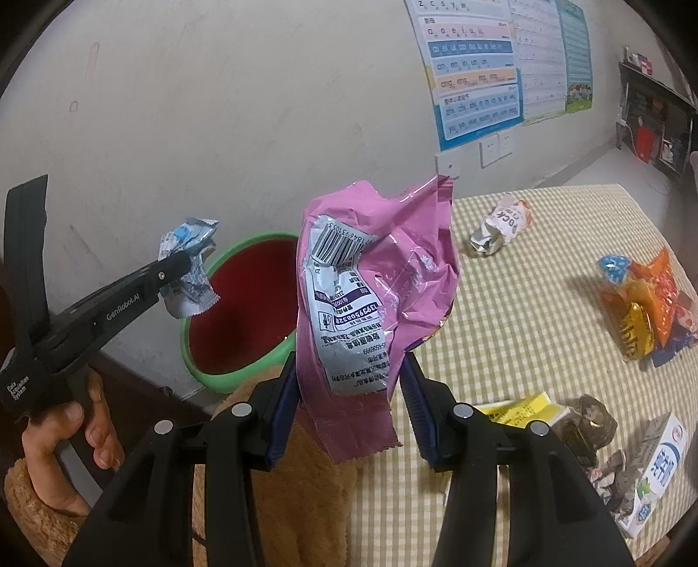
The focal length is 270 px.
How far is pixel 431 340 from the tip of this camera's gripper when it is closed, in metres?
0.15

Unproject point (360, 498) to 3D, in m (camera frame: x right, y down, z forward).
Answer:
(0.009, 0.173, 0.180)

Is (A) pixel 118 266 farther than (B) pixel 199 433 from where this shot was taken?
Yes

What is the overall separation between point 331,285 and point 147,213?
0.49 meters

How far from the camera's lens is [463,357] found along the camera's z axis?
23.2cm

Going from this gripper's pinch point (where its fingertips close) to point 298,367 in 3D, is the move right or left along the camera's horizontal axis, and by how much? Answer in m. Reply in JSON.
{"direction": "left", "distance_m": 0.021}

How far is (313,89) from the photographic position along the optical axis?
0.38m

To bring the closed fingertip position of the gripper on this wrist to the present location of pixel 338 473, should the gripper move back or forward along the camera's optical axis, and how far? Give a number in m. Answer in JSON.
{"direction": "forward", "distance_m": 0.032}

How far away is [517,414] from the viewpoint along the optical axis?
151 mm

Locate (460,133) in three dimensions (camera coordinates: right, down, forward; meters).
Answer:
(0.289, -0.418, 0.563)

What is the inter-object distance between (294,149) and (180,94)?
0.25 meters

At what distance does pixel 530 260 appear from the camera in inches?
10.48

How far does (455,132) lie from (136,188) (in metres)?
0.72

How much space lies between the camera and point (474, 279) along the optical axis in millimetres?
278

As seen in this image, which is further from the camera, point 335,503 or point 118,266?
point 118,266

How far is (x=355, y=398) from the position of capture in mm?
97

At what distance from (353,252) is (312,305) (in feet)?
0.09

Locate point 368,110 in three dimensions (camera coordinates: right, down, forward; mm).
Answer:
(39, -370, 446)

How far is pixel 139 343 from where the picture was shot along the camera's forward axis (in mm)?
547

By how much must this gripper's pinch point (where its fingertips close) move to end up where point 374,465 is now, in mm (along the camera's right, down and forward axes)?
(20, 109, 66)

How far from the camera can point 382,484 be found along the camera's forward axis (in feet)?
0.60

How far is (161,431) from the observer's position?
0.06 meters

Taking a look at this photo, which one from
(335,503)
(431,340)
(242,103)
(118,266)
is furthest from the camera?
(118,266)

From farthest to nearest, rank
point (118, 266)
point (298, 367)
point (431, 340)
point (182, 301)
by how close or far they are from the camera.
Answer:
point (118, 266) > point (431, 340) > point (182, 301) > point (298, 367)

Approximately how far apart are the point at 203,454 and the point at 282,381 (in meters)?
0.04

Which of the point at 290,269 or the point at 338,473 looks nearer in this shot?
the point at 338,473

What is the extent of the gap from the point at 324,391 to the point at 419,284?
0.06m
